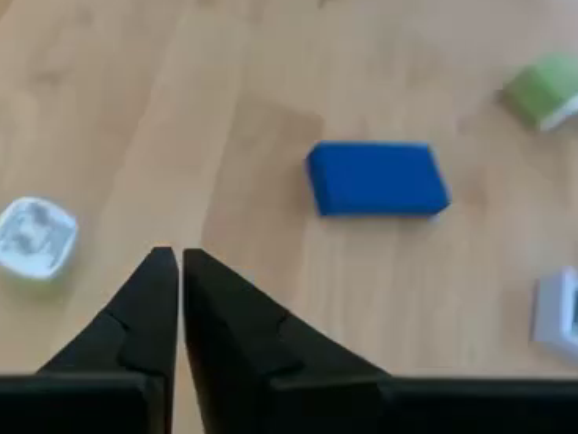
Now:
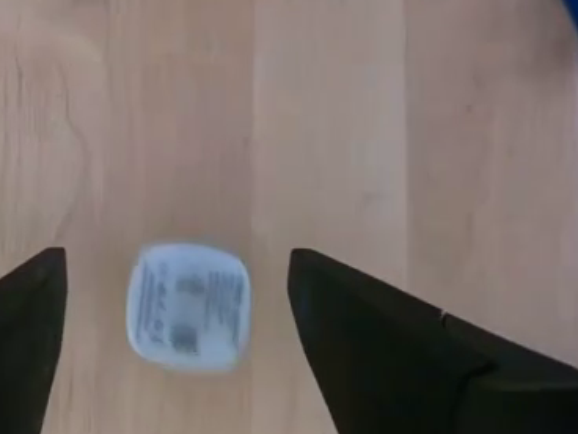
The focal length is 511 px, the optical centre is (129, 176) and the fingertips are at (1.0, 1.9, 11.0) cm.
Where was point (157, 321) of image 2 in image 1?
[13, 235]
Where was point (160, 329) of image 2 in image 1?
[13, 239]
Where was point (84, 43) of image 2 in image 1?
[31, 100]
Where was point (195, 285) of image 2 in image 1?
[44, 220]
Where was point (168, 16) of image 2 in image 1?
[87, 106]
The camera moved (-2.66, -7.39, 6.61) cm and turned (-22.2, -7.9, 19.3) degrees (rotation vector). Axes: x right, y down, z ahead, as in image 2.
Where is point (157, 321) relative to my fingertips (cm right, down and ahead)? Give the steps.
Match in image 1: (13, 235)
Lens distortion: small
Without the rotation = (13, 235) rotated by (22.2, 7.9, -19.3) degrees = (76, 61)
Disparity in y = 61 - 321 = -260 px
Pixels from centre = 61 - 176 = -115 px
Depth = (focal length · move down - pixels from centre · move ahead) / disparity = (511 · (-7.39) - (-115) · 6.61) / (-260) = (-3776.29 - (-760.15)) / (-260) = -3016.14 / (-260) = 11.6 cm
Right of the camera = (x - centre x) · depth / focal length = (157 - 129) · 11.6 / 511 = 0.6 cm
Down from the camera = (y - centre y) · depth / focal length = (321 - 176) · 11.6 / 511 = 3.3 cm
From the fingertips = (right, down, depth) - fingertips = (0.6, 3.3, 11.6) - (1.0, 1.9, 11.0) = (-0.4, 1.4, 0.6) cm
Would the fingertips close on that exact spot? maybe
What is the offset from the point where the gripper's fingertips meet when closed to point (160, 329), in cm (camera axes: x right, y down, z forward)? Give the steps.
Match in image 1: (13, 239)
Lens distortion: small
Without the rotation = (13, 239) rotated by (22.2, 7.9, -19.3) degrees = (77, 65)
Disparity in y = 65 - 329 = -264 px
Pixels from centre = 65 - 176 = -111 px
Depth = (focal length · move down - pixels from centre · move ahead) / disparity = (511 · (-7.39) - (-111) · 6.61) / (-264) = (-3776.29 - (-733.71)) / (-264) = -3042.58 / (-264) = 11.5 cm
Right of the camera = (x - centre x) · depth / focal length = (160 - 129) · 11.5 / 511 = 0.7 cm
Down from the camera = (y - centre y) · depth / focal length = (329 - 176) · 11.5 / 511 = 3.4 cm
From the fingertips = (right, down, depth) - fingertips = (0.7, 3.4, 11.5) - (1.0, 1.9, 11.0) = (-0.3, 1.5, 0.5) cm
Would the fingertips close on that exact spot? maybe
